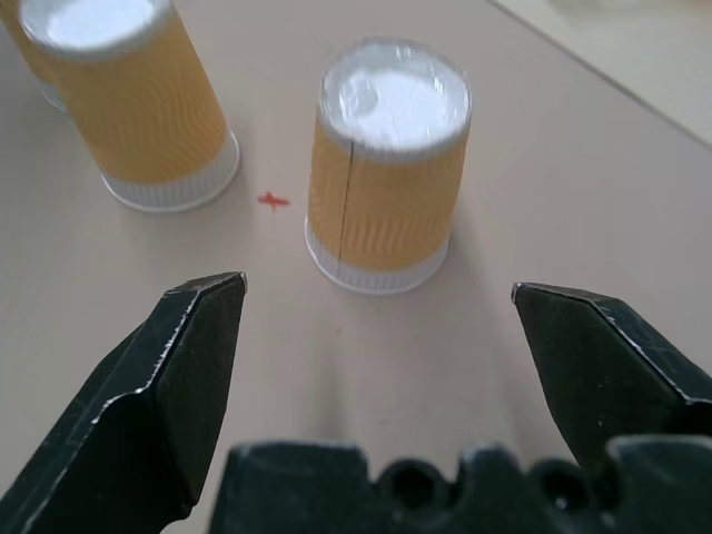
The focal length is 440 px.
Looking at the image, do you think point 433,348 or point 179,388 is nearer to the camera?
point 179,388

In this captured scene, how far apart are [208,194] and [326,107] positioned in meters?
0.101

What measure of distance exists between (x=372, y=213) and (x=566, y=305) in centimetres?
9.5

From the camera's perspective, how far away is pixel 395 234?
0.178m

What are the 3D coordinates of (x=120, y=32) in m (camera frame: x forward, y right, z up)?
(0.160, -0.086, 0.085)

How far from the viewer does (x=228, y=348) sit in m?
0.088

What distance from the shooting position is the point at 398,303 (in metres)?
0.201

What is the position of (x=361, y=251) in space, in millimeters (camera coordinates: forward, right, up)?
(190, 3, 5)

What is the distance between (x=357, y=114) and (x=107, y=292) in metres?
0.138

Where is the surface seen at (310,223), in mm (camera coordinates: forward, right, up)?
(203, -19, 19)

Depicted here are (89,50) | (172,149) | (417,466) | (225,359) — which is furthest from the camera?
(172,149)

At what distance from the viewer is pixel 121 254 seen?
20.8 centimetres

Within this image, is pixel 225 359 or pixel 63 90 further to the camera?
pixel 63 90

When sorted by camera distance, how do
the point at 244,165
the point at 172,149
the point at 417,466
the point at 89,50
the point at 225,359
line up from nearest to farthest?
1. the point at 417,466
2. the point at 225,359
3. the point at 89,50
4. the point at 172,149
5. the point at 244,165

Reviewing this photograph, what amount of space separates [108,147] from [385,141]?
5.08 inches

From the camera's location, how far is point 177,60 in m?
0.180

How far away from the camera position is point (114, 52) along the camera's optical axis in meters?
0.160

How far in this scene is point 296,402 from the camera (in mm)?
177

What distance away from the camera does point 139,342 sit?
65 mm

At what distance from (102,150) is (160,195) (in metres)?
0.032

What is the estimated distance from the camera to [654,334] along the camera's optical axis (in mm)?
69

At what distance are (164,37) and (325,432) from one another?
167 mm

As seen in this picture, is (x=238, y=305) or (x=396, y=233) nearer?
(x=238, y=305)
